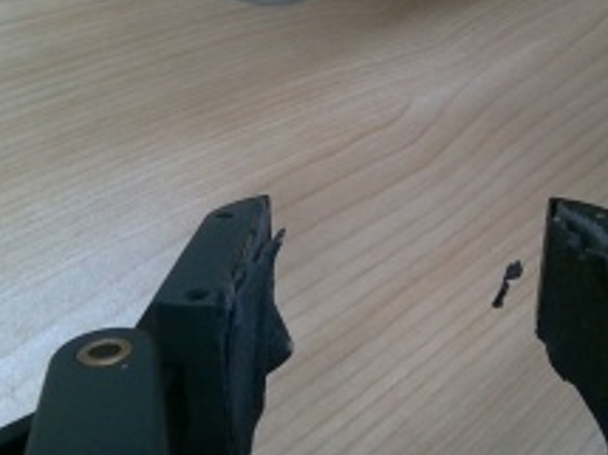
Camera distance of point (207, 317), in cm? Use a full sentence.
In camera coordinates, point (207, 317) has a depth of 7.5 cm.

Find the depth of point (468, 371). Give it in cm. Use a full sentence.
The camera is separated from point (468, 371) by 17.6 cm.

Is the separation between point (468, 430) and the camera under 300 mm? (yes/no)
yes

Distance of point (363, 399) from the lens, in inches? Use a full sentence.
The camera sees point (363, 399) at a depth of 6.5 in.

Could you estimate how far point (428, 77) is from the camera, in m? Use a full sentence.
Point (428, 77) lies at roughly 0.220 m from the camera.

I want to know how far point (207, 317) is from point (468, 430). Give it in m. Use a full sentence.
The estimated distance from point (468, 430) to point (207, 317) is 0.120 m.

